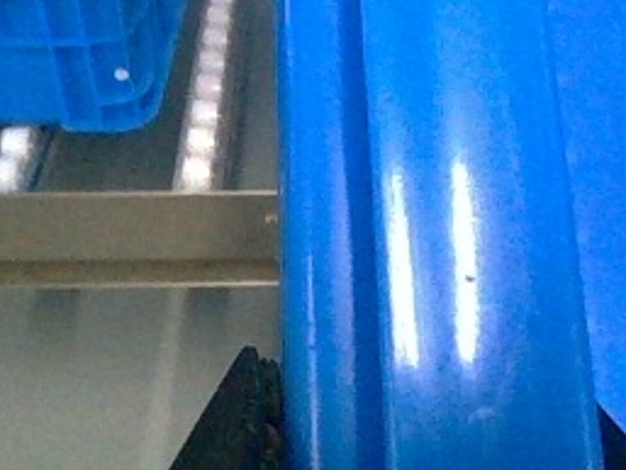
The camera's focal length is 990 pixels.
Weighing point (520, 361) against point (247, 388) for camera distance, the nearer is point (520, 361).
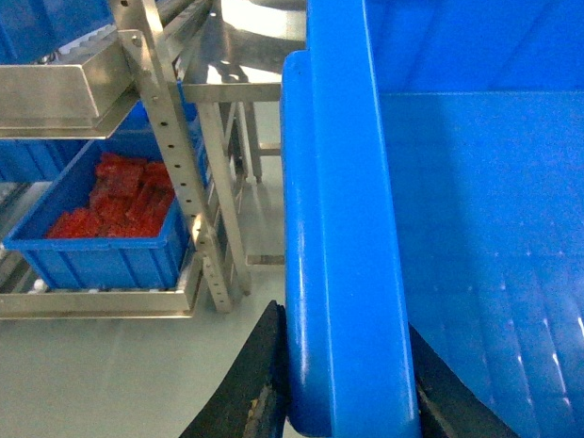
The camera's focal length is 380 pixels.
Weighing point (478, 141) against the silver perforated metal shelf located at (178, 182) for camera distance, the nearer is point (478, 141).
